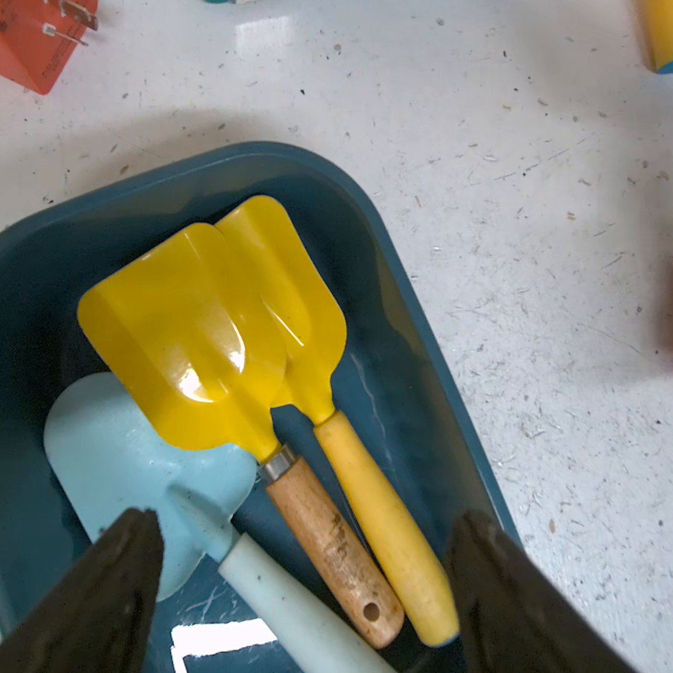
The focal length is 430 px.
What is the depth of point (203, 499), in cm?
19.6
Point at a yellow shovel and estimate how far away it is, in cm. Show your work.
Position in the image: (176, 320)
Endpoints: (138, 258), (386, 644)
Apparent size = sqrt((386 - 138)^2 + (644 - 258)^2) = 459 px
True size ≈ 18.7 cm
Distance = focal length * true size / apparent size = 430 * 18.7 / 459 = 17.5 cm
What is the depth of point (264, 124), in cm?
24.1
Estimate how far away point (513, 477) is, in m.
0.233
